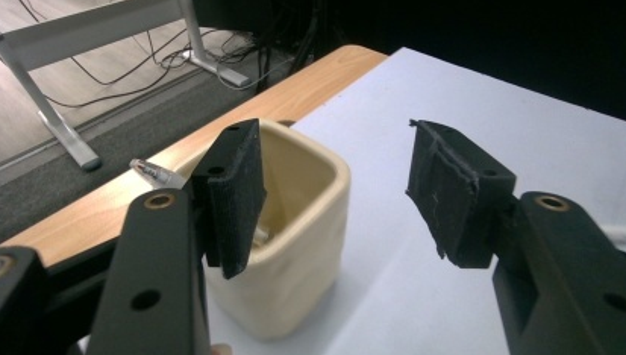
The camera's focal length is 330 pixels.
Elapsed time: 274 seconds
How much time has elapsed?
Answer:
The elapsed time is 274 seconds.
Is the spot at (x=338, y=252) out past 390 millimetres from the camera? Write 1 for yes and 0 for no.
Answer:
0
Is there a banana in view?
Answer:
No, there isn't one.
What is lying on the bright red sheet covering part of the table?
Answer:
The sheet on the table is white or pale, not bright red.
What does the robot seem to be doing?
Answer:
Handling a pen at a container
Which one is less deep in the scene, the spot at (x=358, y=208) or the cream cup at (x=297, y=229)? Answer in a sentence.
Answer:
Checking the spot at (x=358, y=208) against the cream cup at (x=297, y=229), the one with less depth is the cream cup at (x=297, y=229).
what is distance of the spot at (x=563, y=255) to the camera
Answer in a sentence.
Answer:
In this image, the depth of the spot at (x=563, y=255) is roughly 60 millimetres.
